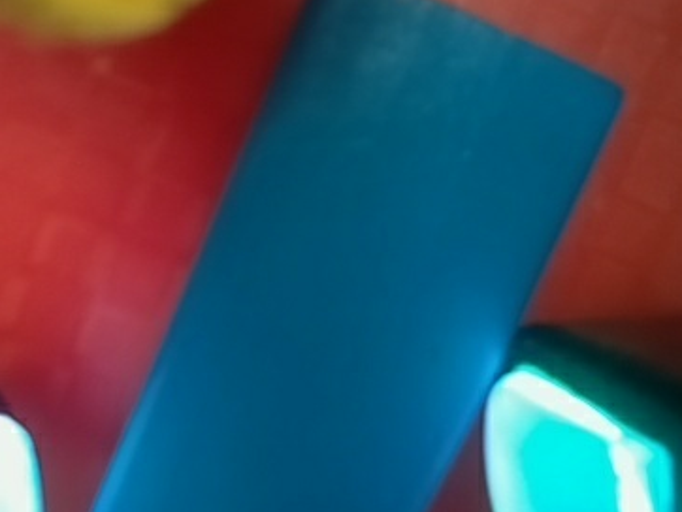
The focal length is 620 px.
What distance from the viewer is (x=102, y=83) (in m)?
0.076

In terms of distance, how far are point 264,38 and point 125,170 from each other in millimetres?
25

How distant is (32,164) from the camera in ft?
0.254

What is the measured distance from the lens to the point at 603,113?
0.078 meters

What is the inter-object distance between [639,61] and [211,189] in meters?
0.058

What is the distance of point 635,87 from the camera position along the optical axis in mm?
83

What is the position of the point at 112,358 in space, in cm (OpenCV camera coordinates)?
(-3.1, 1.4, 8.4)

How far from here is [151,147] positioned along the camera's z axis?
0.078m

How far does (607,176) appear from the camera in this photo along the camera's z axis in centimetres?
8.5

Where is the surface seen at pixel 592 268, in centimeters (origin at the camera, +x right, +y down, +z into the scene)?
(3.4, 0.2, 8.7)

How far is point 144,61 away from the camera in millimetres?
76

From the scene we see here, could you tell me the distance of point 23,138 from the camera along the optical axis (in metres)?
0.077

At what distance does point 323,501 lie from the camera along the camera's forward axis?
0.078 metres

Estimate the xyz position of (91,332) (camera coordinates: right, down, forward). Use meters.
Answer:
(-0.034, 0.011, 0.083)

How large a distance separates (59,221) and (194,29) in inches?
1.23
